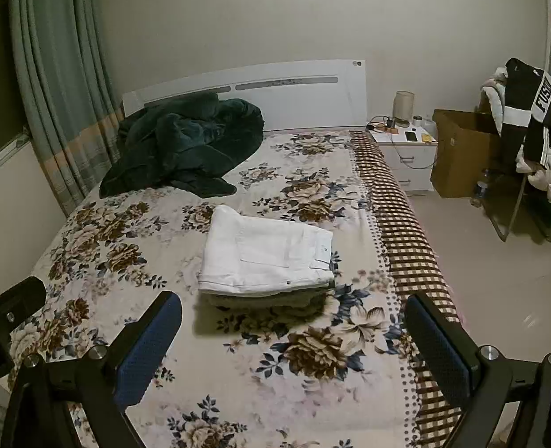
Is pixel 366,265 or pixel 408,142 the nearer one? Pixel 366,265.
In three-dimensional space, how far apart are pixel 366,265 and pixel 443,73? 156.5 cm.
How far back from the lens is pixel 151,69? 152.9 cm.
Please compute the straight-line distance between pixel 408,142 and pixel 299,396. 146.8 cm.
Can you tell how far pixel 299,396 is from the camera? 51.4 cm.
